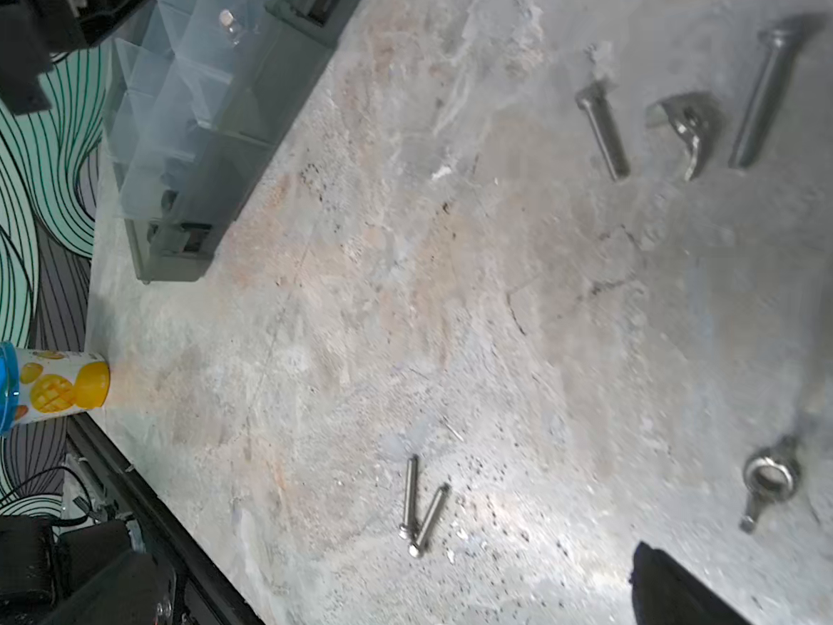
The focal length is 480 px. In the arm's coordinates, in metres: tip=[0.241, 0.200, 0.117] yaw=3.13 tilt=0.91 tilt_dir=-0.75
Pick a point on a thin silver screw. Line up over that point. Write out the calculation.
Thin silver screw: pixel (409, 489)
Spot straight below the gripper: (597, 476)
Gap right in the image ~ -0.090 m
Gap up in the image ~ -0.020 m
Image right, in the arm's axes = (cos(yaw), sin(yaw)) = (cos(3.13), sin(3.13)) = (-1.000, 0.012)
Image up, in the arm's axes = (-sin(yaw), cos(yaw)) = (-0.012, -1.000)
Move = gap right * image right + gap up * image up = -0.090 * (-1.000, 0.012) + (-0.020) * (-0.012, -1.000) = (0.090, 0.019) m
Goal = tip + move = (0.241, 0.200) + (0.090, 0.019) = (0.331, 0.219) m
Distance to move = sqrt(0.090**2 + 0.019**2) = 0.092 m
Lined up before the move (within 0.02 m)? 0.092 >= 0.02, so no
